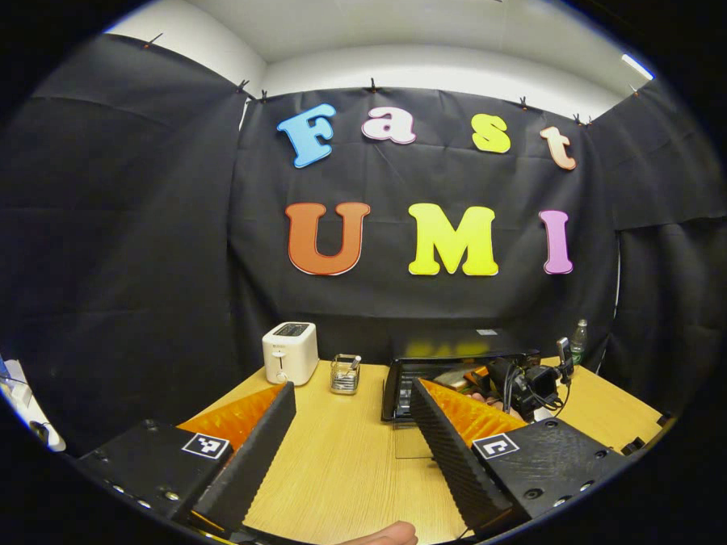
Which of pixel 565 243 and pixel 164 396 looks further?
pixel 565 243

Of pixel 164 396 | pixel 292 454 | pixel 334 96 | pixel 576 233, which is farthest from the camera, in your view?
pixel 334 96

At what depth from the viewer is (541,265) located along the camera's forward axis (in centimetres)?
81.3

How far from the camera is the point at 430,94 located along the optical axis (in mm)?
887

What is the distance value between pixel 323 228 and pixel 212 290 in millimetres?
468

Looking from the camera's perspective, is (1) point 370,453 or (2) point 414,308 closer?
(1) point 370,453

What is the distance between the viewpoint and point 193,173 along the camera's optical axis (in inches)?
26.69

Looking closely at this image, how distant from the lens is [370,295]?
0.868 m

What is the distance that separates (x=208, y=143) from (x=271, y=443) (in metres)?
1.028

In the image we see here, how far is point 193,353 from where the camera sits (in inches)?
27.56

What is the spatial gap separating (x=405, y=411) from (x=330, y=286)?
21.22 inches

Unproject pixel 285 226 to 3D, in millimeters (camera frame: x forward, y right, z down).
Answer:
(899, -283, -191)

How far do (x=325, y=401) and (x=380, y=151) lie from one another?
959 mm

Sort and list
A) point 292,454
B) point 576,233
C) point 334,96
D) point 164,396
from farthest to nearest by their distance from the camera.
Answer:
point 334,96
point 576,233
point 164,396
point 292,454

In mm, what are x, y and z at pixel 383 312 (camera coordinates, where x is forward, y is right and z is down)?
(860, 67, 151)

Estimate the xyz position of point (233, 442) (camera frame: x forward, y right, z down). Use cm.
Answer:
(7.2, -5.2, 7.8)

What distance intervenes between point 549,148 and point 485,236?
631mm

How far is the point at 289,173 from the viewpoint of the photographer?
90.5 centimetres

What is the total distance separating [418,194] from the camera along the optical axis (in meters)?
0.887

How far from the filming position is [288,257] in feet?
2.926

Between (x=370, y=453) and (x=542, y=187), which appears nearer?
(x=370, y=453)

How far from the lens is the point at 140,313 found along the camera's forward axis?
0.535 meters

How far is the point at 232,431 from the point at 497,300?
926 mm
